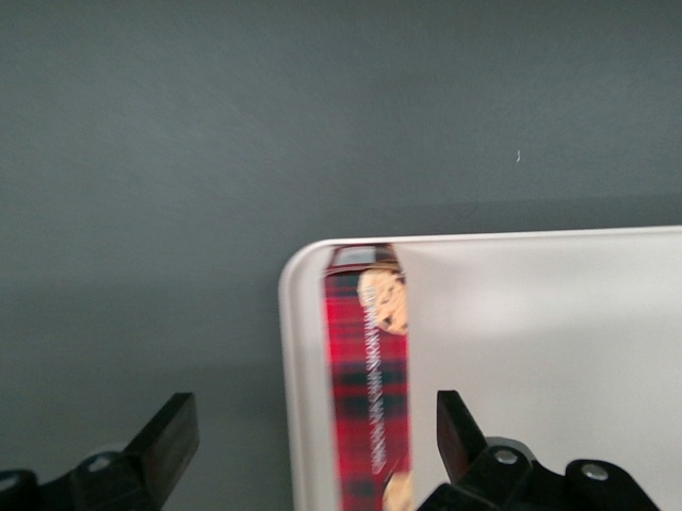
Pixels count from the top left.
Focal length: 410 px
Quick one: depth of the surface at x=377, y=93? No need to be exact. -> 246 mm.
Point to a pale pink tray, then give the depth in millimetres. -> x=533, y=320, 264 mm
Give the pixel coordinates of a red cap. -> Not found.
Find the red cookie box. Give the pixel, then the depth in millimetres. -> x=368, y=395, 195 mm
